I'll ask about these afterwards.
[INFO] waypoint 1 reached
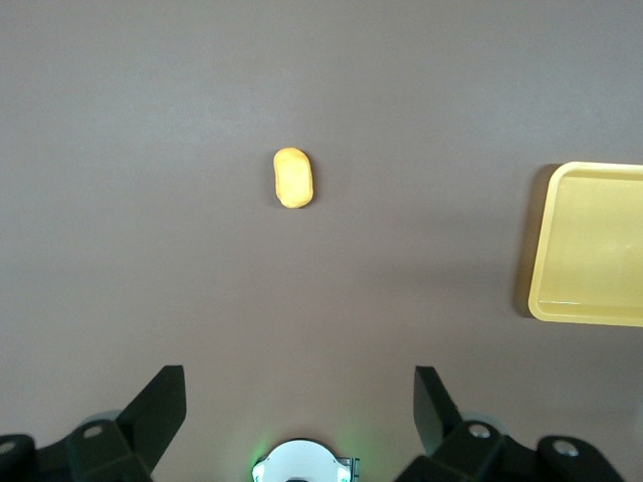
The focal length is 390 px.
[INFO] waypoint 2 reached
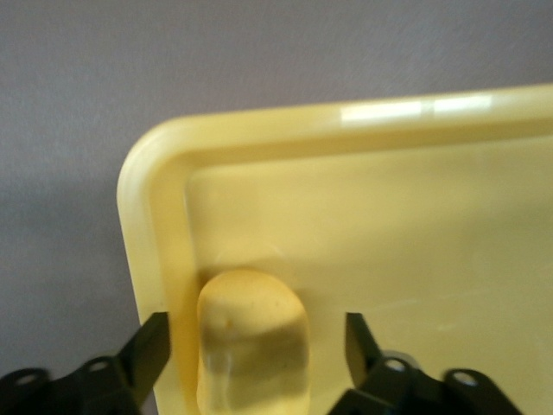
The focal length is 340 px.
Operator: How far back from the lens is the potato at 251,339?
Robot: around 6.5 inches
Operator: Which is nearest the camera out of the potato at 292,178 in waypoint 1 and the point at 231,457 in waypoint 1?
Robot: the potato at 292,178 in waypoint 1
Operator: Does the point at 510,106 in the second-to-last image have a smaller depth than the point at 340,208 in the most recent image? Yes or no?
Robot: no
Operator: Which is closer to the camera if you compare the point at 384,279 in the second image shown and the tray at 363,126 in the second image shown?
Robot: the tray at 363,126 in the second image shown
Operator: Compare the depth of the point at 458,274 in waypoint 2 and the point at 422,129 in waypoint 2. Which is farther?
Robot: the point at 458,274 in waypoint 2
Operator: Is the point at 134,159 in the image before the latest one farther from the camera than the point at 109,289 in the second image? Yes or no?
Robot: yes
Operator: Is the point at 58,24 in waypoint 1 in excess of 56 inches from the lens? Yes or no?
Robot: no
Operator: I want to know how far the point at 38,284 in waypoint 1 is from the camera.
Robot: around 27.0 inches
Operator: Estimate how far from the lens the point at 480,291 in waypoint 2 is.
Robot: around 7.9 inches
